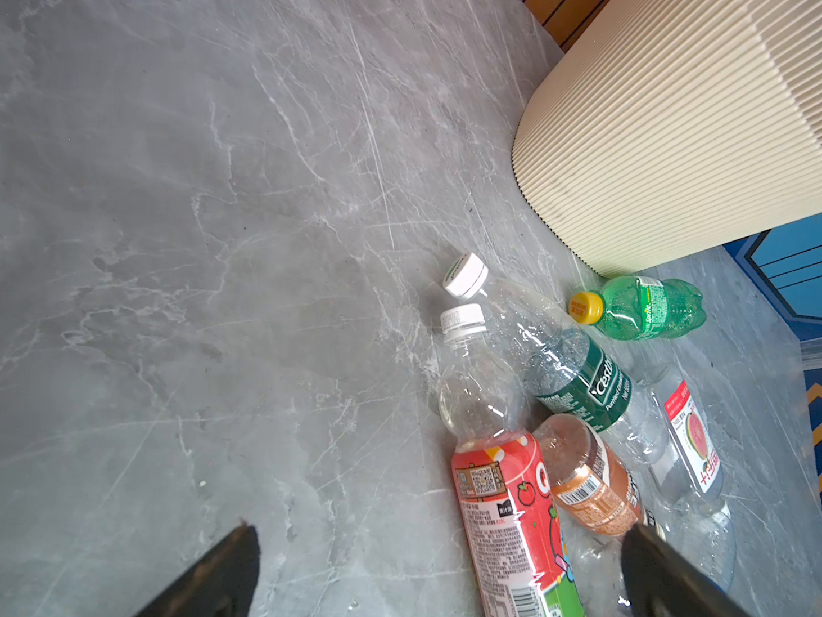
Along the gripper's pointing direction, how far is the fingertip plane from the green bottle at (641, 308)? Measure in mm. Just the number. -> 278
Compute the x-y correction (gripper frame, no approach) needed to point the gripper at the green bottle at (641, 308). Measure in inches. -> 7.9 to the right, then 2.3 down
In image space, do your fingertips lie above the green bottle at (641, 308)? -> no
